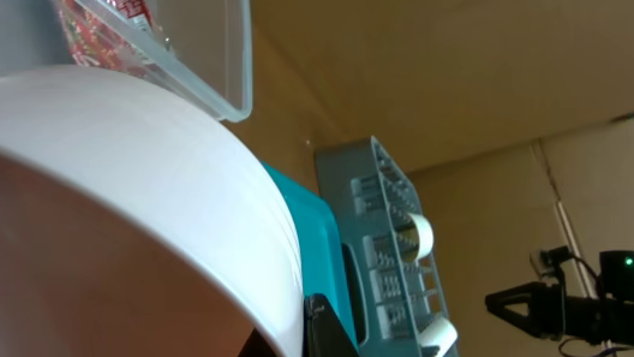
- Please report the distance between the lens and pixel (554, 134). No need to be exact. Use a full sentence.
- The distance from the camera to pixel (554, 134) is 1.15 m.
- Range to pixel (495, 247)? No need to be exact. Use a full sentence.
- The camera sees pixel (495, 247) at a depth of 1.12 m.
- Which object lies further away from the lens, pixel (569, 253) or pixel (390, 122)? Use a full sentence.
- Of pixel (569, 253) and pixel (390, 122), the one farther from the camera is pixel (390, 122).
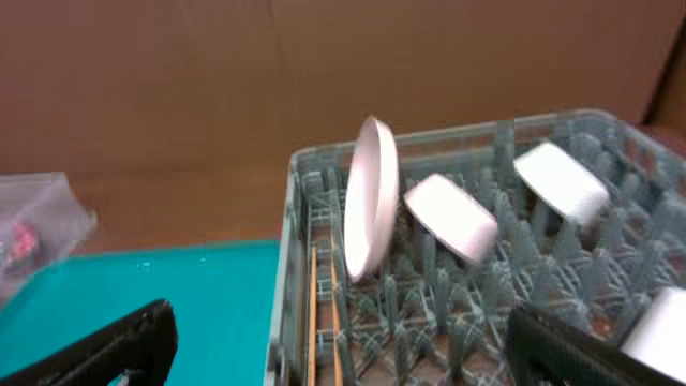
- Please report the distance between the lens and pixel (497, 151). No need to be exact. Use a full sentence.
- The distance from the camera to pixel (497, 151) is 0.55 m.
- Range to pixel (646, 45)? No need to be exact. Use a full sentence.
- The camera sees pixel (646, 45) at a depth of 0.61 m.
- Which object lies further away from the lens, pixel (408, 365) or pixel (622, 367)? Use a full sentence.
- Of pixel (408, 365) and pixel (622, 367), the one farther from the camera is pixel (408, 365).
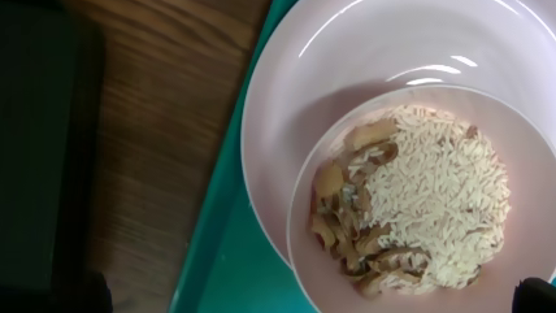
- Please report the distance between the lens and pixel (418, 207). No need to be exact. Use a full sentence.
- The distance from the camera to pixel (418, 207) is 0.20 m.
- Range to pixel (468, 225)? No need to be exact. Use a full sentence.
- The camera sees pixel (468, 225) at a depth of 0.20 m.
